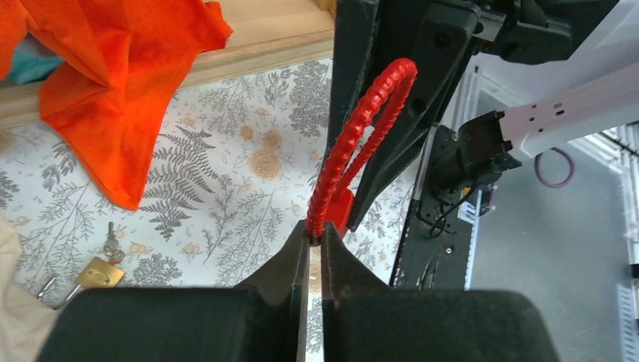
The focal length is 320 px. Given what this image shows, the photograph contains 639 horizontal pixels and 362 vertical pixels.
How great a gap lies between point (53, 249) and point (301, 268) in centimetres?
39.1

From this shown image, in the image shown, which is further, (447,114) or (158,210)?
(447,114)

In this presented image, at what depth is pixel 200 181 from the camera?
0.430 metres

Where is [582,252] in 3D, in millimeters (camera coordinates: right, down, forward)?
(513, 133, 627)

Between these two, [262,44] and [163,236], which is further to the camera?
[262,44]

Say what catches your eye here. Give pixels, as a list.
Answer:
- red ribbed cable (362,128)

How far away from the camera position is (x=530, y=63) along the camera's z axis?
236mm

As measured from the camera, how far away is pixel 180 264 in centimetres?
38.8

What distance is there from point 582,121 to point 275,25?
0.471 m

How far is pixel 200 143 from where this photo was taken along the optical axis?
44.8 cm

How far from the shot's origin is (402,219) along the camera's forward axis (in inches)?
20.32

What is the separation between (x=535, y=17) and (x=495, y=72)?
0.576m

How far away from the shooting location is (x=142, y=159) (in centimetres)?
41.1

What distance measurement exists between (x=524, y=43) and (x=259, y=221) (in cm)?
34.5

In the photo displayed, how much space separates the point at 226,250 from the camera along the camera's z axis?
1.351ft

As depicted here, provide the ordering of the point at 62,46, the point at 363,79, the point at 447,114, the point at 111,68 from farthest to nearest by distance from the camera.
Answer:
1. the point at 447,114
2. the point at 111,68
3. the point at 62,46
4. the point at 363,79

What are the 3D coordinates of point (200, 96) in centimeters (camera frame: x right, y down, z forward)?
(-17.6, -12.8, 47.2)

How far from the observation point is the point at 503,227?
579 millimetres
